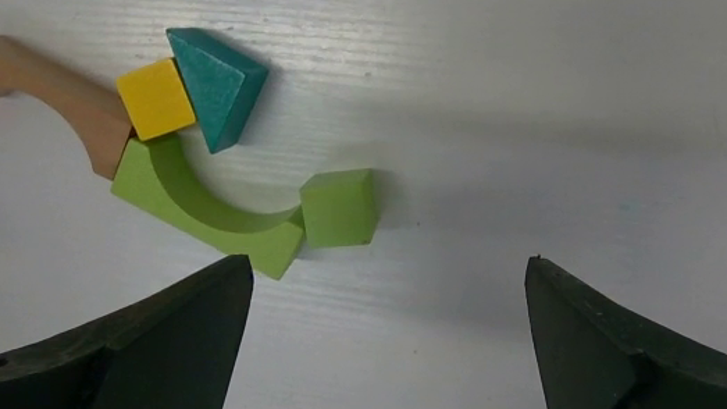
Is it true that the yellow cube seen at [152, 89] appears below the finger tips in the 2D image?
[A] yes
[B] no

[B] no

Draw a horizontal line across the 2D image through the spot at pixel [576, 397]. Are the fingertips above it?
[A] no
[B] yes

[B] yes

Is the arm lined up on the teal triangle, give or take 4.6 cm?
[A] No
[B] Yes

[A] No

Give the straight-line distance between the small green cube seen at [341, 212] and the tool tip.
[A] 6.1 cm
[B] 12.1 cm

[A] 6.1 cm

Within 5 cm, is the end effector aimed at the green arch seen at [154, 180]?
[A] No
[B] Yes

[A] No

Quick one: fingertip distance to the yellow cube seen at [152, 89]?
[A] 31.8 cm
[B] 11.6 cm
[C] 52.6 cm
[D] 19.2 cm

[B] 11.6 cm

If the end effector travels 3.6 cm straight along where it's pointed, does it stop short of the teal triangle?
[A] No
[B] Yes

[B] Yes

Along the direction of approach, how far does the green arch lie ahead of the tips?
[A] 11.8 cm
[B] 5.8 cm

[B] 5.8 cm

